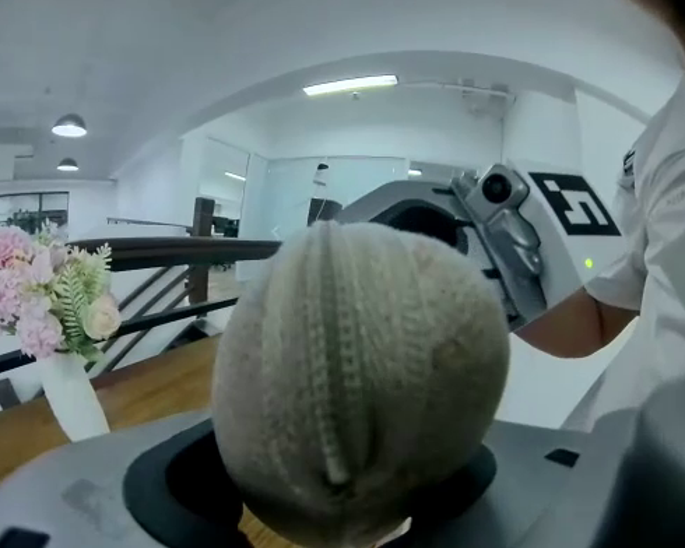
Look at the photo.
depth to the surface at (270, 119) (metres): 3.221
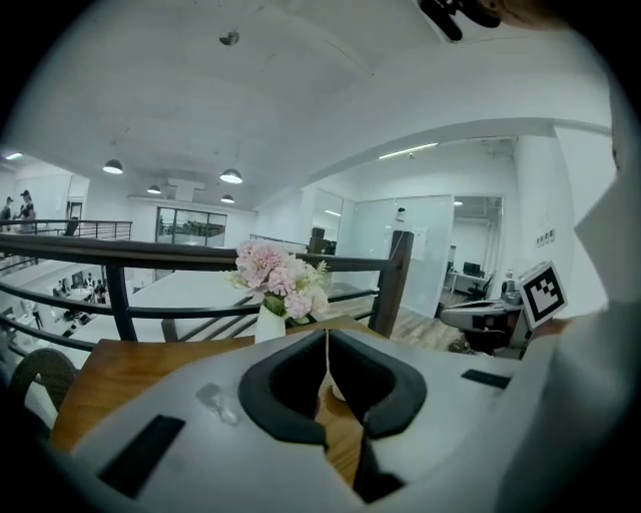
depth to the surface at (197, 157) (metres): 3.225
